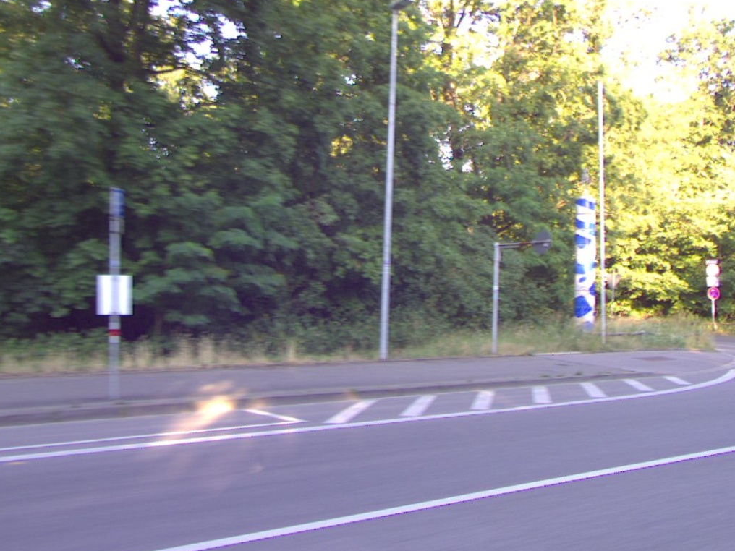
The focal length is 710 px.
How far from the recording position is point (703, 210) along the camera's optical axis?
37938 millimetres

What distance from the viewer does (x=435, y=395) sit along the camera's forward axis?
1200 cm

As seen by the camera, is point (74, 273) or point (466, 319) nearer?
point (74, 273)

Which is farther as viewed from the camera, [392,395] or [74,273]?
[74,273]

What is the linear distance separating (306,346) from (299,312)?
1.09 metres

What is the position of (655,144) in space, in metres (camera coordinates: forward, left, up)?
(42.87, -16.75, 7.36)

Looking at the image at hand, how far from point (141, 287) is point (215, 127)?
352 centimetres

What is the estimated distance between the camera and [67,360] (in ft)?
44.0

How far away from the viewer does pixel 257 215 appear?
15936 mm

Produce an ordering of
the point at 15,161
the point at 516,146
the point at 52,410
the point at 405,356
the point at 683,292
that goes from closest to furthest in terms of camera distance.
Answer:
the point at 52,410
the point at 15,161
the point at 405,356
the point at 516,146
the point at 683,292

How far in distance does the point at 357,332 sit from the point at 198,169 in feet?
19.3

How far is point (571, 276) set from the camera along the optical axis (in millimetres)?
25284

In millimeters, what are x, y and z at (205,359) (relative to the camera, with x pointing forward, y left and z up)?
(14716, 3417, -1704)

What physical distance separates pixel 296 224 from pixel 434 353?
4640 mm

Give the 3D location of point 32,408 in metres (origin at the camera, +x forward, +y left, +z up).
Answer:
(9.65, 4.69, -1.79)

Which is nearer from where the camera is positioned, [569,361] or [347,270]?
[569,361]

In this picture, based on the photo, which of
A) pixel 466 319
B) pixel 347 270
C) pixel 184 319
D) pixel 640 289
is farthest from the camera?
pixel 640 289

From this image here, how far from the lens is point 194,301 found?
16191 mm

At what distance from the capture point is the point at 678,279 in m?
38.3

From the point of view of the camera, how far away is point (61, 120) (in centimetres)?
1473

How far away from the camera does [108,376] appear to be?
41.0 ft

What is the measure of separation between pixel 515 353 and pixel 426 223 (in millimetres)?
4240

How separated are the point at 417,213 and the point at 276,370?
8182 mm
